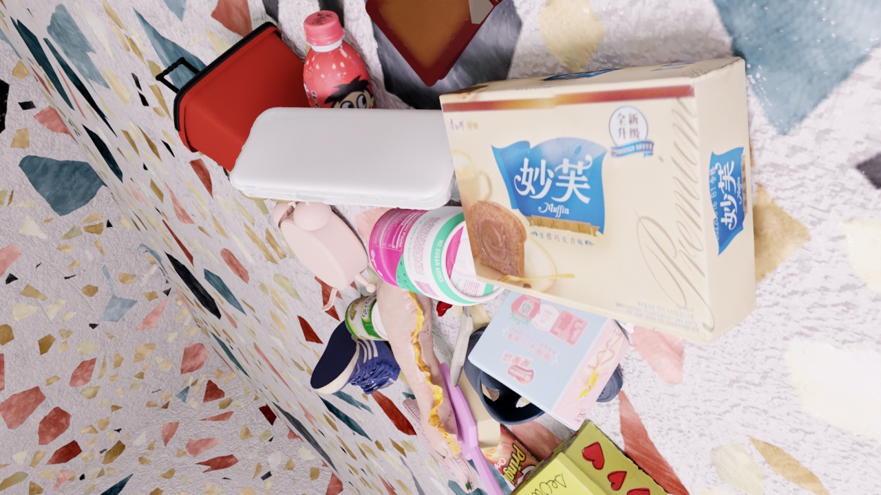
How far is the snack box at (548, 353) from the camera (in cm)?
55.9
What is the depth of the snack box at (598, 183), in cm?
42.3
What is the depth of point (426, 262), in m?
0.56
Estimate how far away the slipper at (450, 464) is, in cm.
104.4
